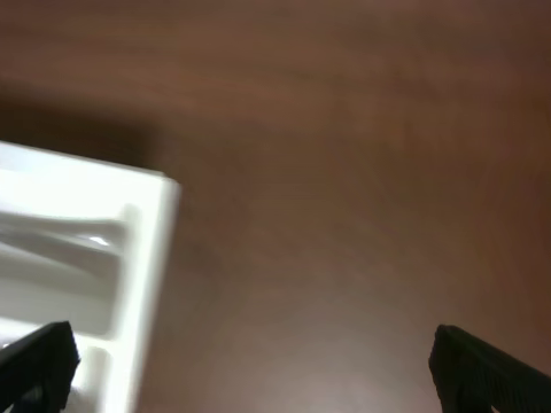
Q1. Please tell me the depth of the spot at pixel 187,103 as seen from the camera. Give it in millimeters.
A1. 289 mm

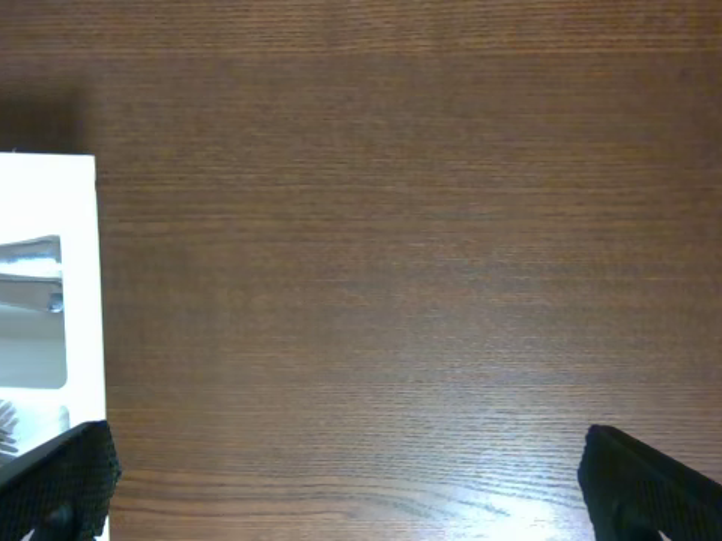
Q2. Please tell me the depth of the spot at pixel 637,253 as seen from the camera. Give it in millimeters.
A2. 290 mm

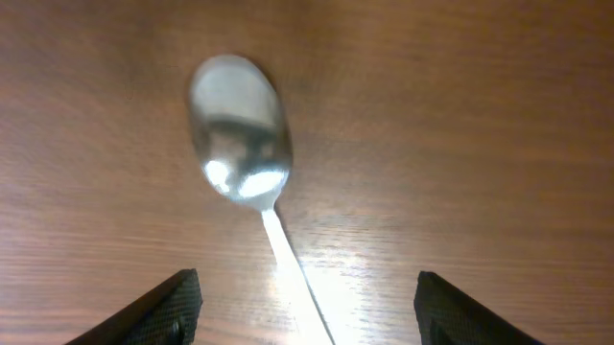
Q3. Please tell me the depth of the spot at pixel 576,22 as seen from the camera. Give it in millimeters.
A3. 144 mm

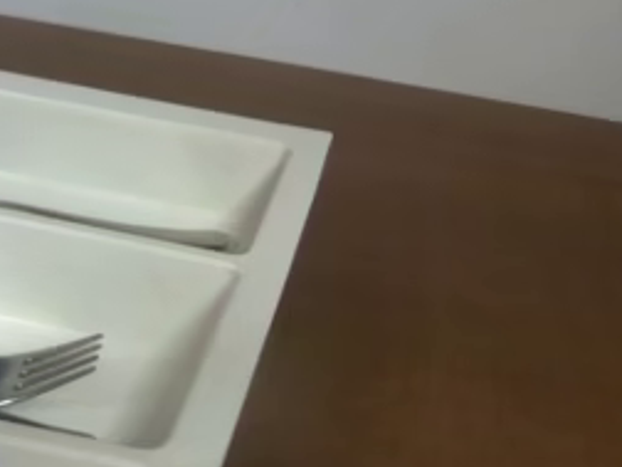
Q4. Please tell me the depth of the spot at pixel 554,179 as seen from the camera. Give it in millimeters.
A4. 518 mm

